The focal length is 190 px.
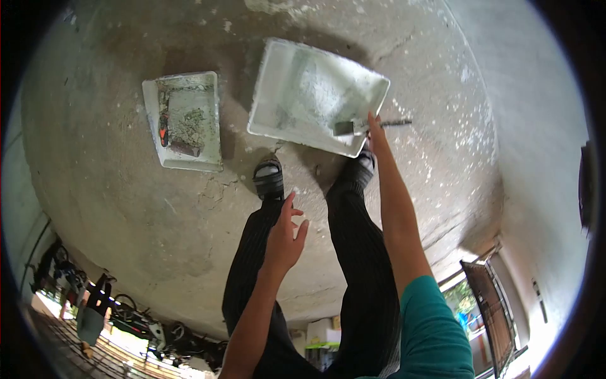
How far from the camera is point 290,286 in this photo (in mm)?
1279

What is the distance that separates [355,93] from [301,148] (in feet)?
0.824

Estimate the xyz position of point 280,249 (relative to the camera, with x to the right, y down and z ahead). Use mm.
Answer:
(-32, 110, 350)

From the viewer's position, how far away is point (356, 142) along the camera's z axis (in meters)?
0.597

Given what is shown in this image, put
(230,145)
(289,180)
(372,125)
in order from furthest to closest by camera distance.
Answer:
(289,180)
(230,145)
(372,125)

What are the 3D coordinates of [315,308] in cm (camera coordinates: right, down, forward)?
(15.6, 108.9, 156.0)

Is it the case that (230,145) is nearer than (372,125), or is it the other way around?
(372,125)

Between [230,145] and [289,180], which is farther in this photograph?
[289,180]

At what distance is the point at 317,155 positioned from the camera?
65.2 cm

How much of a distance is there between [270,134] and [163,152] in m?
0.444

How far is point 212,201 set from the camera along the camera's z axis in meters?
0.779

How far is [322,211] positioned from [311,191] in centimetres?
12.9

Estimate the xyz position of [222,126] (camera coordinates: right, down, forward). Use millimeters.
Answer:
(-251, -213, 587)

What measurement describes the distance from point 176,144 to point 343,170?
596 mm

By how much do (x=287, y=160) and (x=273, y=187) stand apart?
109 millimetres

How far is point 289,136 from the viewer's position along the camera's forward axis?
55.2cm

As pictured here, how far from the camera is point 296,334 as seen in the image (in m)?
2.122

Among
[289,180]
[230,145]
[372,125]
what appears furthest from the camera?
[289,180]

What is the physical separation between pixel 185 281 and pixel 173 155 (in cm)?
123.6

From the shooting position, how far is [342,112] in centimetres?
53.6

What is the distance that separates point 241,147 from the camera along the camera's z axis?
25.04 inches

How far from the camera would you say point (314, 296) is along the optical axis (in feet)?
4.550
